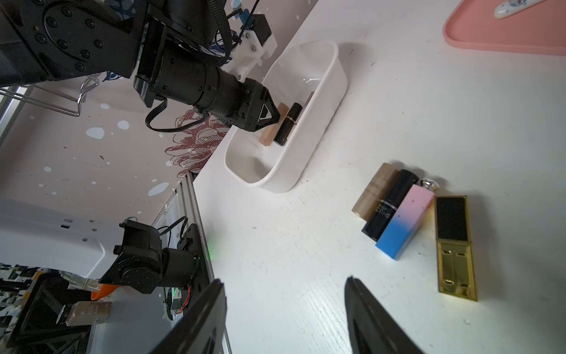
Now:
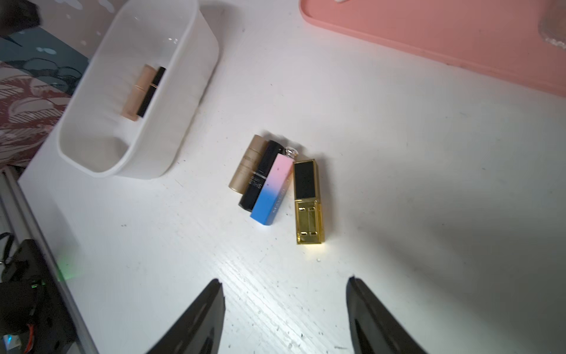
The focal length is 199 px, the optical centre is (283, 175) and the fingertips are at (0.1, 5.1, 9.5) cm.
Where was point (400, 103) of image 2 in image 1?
out of view
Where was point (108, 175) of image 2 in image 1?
[255, 186]
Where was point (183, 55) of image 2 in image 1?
[321, 91]
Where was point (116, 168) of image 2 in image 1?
[262, 181]
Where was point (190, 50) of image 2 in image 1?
[326, 87]
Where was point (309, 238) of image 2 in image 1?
[457, 289]
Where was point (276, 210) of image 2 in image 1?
[407, 245]
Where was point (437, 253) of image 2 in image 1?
out of view
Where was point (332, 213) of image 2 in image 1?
[490, 265]
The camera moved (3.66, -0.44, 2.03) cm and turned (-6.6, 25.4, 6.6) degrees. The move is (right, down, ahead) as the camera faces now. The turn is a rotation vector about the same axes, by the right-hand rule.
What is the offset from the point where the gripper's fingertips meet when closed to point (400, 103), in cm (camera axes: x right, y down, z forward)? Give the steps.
Same point in image 1: out of view, so can't triangulate
Depth ≈ 20.3 cm
Right of the camera ≈ 11.9 cm
Down from the camera ≈ -6.8 cm
Offset = (right, down, depth) - fingertips = (11.9, -6.8, 20.3) - (0.1, 5.1, 9.5) = (11.8, -11.9, 10.8) cm
Between the fingers? no
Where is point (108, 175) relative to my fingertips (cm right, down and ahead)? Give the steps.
Same point in image 1: (255, 186)
Lens distortion: small
Corrected for the turn = (255, 186) rotated by (6.6, -25.4, -6.6) degrees = (152, 172)
Disparity in x = 152 - 108 = 44 px
Pixels from centre = 152 - 283 = -131 px
Depth = (focal length * move right - pixels from centre * move ahead) / disparity = (199 * 3.66 - (-131) * 2.03) / 44 = (728.34 - (-265.93)) / 44 = 994.27 / 44 = 22.6 cm
Right of the camera = (x - centre x) * depth / focal length = (108 - 283) * 22.6 / 199 = -19.9 cm
Down from the camera = (y - centre y) * depth / focal length = (175 - 175) * 22.6 / 199 = 0.0 cm
Offset = (right, down, depth) - fingertips = (-19.9, 0.0, 22.6) - (0.1, 5.1, 9.5) = (-20.0, -5.1, 13.1) cm
Between the fingers? no
